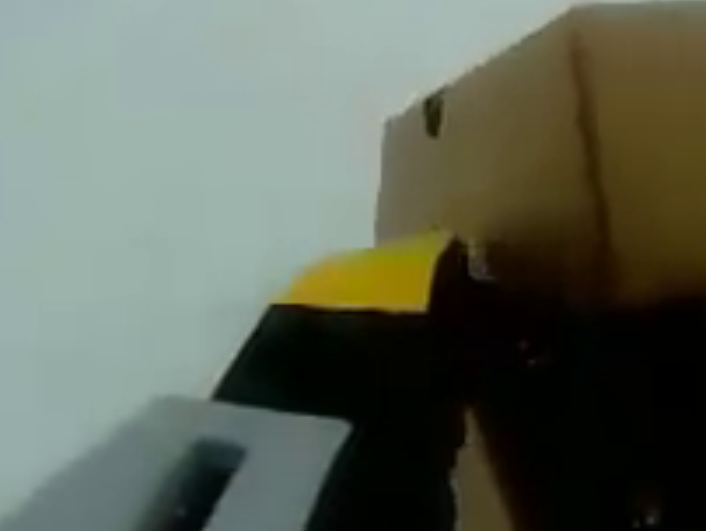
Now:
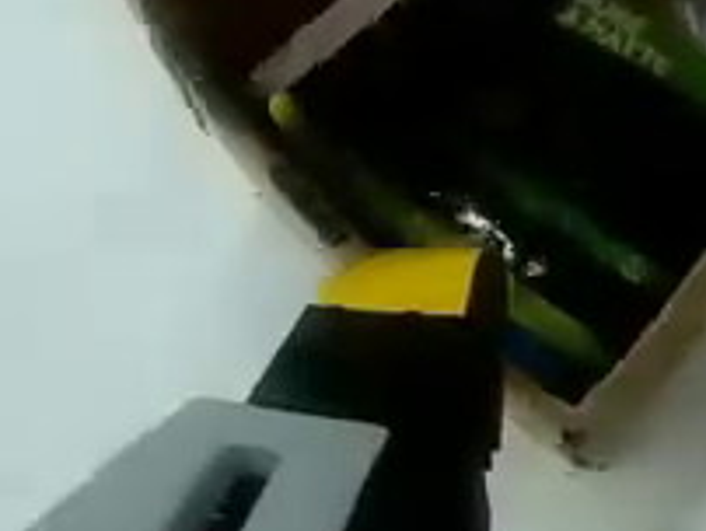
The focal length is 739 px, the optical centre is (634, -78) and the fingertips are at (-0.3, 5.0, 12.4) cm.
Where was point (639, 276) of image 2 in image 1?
[652, 524]
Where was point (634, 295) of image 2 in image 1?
out of view
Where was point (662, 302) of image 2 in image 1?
out of view
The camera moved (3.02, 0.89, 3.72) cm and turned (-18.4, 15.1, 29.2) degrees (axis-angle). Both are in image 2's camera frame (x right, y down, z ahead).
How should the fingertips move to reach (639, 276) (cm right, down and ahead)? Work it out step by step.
Match in image 1: (652, 524)
Lens distortion: too large to triangulate
Estimated depth ≈ 16.4 cm
Right of the camera ≈ 0.1 cm
Down from the camera ≈ 8.6 cm
Offset = (right, down, depth) - fingertips = (0.1, 8.6, 16.4) - (-0.3, 5.0, 12.4) = (0.4, 3.6, 4.0) cm
Would the fingertips close on that exact spot? no
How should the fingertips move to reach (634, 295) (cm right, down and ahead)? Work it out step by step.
Match in image 1: out of view, so can't triangulate
Estimated depth ≈ 16.1 cm
Right of the camera ≈ 0.0 cm
Down from the camera ≈ 8.9 cm
Offset = (right, down, depth) - fingertips = (0.0, 8.9, 16.1) - (-0.3, 5.0, 12.4) = (0.3, 3.9, 3.7) cm
Would the fingertips close on that exact spot? no
